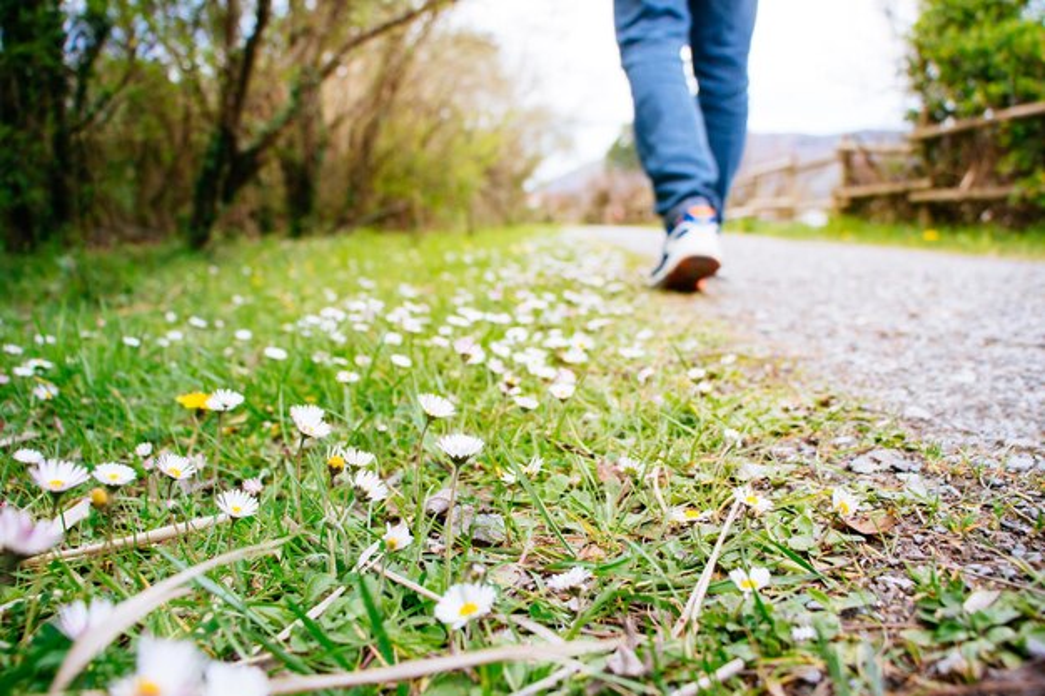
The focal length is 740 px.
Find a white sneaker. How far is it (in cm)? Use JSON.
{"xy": [690, 252], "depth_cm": 170.5}
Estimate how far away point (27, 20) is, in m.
1.971
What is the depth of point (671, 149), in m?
1.728
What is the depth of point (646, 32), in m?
1.695
